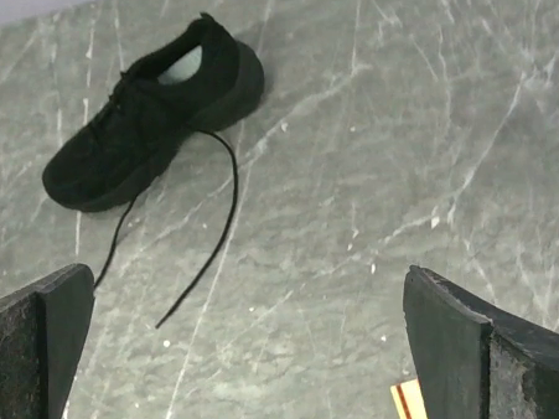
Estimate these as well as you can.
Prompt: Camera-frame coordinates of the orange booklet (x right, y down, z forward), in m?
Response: [0.120, 0.155, 0.466]

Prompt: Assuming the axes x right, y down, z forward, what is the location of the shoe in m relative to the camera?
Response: [-0.080, -0.126, 0.556]

